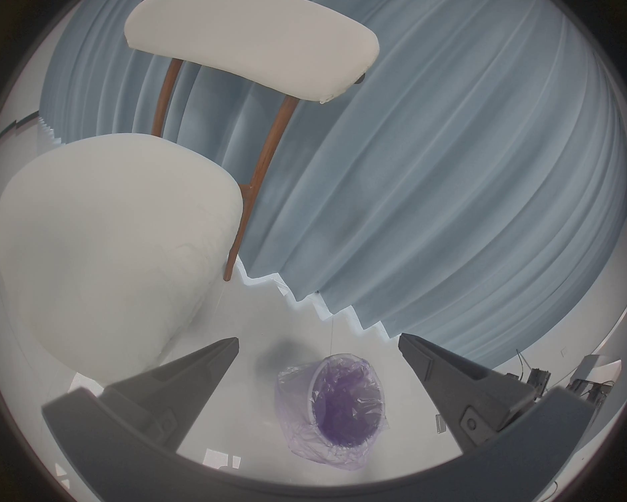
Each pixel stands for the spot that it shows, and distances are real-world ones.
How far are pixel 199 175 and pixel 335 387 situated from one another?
545 mm

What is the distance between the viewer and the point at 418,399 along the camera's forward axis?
641mm

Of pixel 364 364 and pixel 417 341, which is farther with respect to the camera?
pixel 364 364

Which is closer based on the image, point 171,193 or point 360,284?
point 171,193

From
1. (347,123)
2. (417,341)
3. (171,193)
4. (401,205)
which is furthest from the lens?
(401,205)

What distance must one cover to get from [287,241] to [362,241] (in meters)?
0.258

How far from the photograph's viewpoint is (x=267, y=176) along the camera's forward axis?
0.506 metres

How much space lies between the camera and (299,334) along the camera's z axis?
24.61 inches

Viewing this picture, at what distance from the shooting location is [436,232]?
0.560 m

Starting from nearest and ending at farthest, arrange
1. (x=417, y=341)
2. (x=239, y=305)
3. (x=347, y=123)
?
(x=417, y=341) < (x=347, y=123) < (x=239, y=305)

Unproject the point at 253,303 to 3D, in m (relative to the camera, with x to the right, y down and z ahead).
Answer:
(-0.227, 0.197, 0.612)

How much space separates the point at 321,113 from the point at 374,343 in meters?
0.960

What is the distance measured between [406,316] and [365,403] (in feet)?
1.846

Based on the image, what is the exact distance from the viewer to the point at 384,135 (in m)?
0.380

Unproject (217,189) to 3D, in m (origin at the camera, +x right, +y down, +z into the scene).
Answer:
(-0.144, -0.092, 0.231)

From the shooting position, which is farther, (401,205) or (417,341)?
(401,205)

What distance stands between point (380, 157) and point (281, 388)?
1.982 feet

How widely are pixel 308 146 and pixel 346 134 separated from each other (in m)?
0.096

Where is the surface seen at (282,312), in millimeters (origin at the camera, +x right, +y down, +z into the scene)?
(-123, 242, 655)

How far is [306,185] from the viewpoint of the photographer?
1.409ft

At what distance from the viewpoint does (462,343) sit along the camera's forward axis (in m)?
0.848

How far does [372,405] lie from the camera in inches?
12.82

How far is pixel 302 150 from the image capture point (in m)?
0.397
